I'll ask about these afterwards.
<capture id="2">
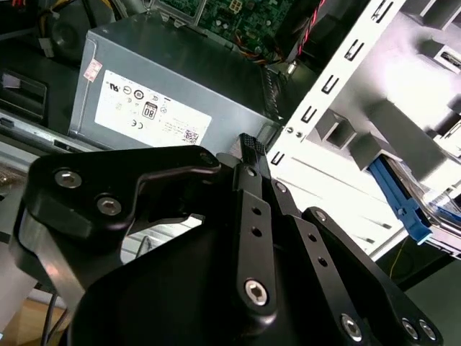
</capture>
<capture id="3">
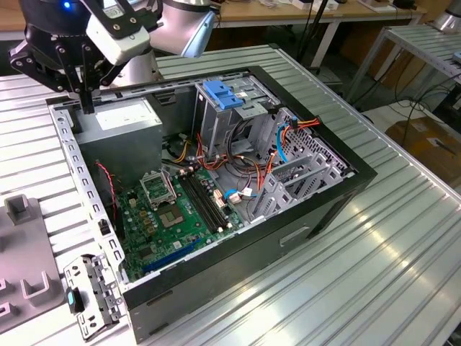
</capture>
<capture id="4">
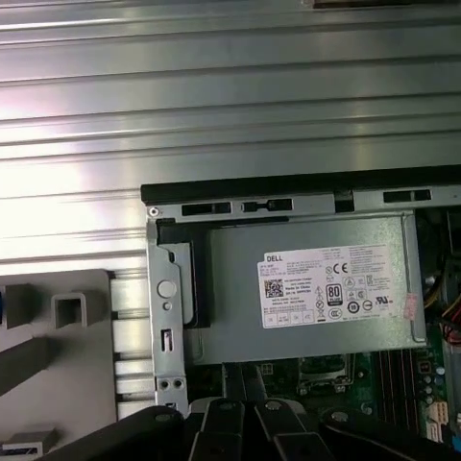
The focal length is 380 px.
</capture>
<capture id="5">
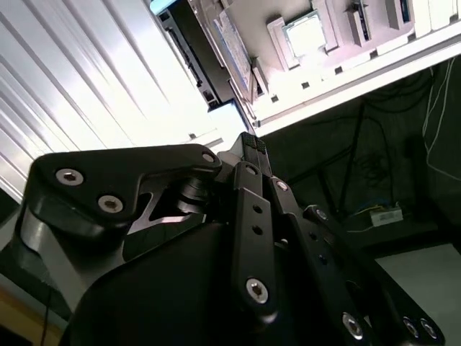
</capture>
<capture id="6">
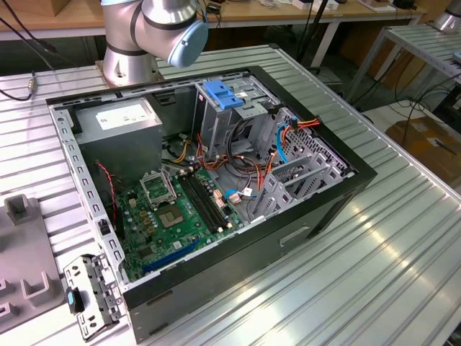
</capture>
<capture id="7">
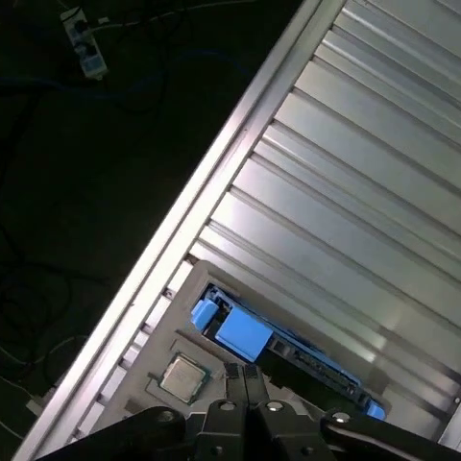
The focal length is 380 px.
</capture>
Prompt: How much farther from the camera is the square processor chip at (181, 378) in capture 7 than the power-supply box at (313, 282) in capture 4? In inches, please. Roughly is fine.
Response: 5 inches

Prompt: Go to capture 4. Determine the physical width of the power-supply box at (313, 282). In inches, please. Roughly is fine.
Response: 3 inches

